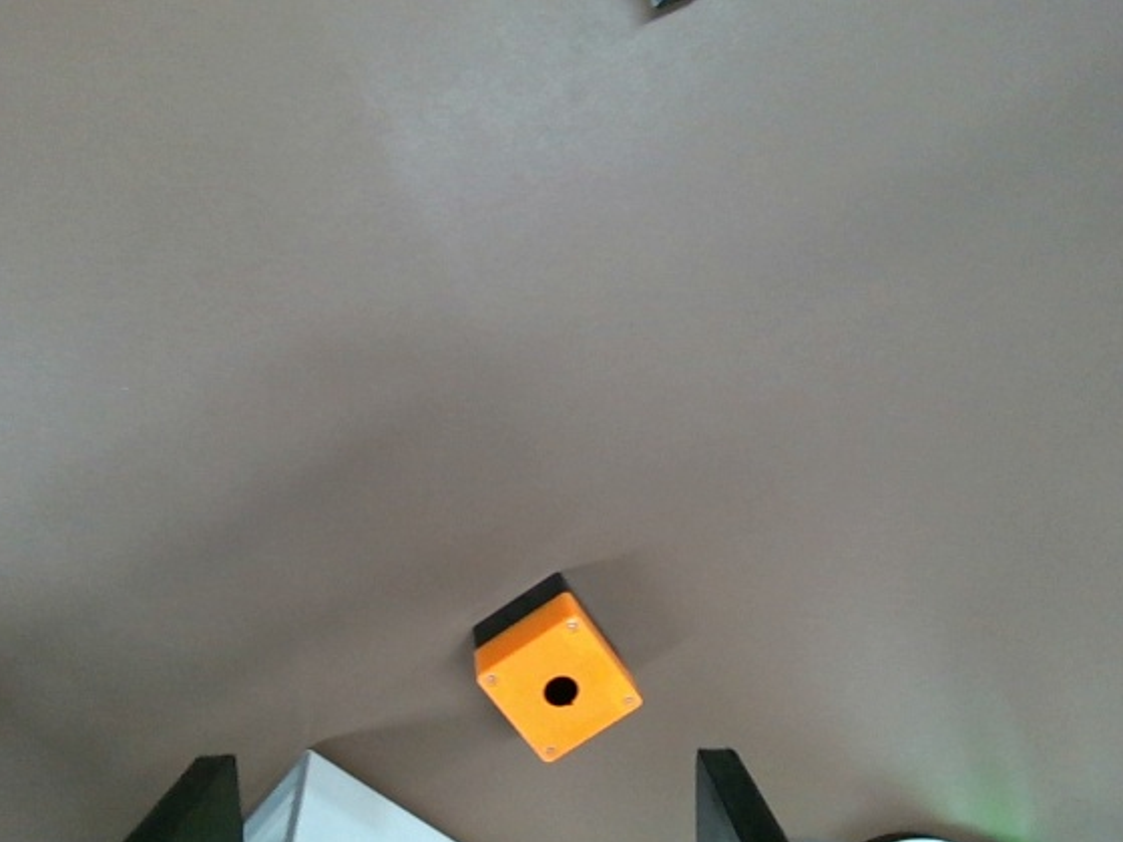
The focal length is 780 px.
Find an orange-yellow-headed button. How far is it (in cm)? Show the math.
Location: (547, 666)
Edge pixels: (506, 607), (594, 737)
Apparent size = sqrt((594 - 506)^2 + (737 - 607)^2) = 157 px
Real size ≈ 9.8 cm
Distance from the camera = focal length * real size / apparent size = 780 * 9.8 / 157 = 48.7 cm
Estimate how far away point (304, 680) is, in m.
0.518
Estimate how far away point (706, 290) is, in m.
0.464
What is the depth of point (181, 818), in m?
0.125
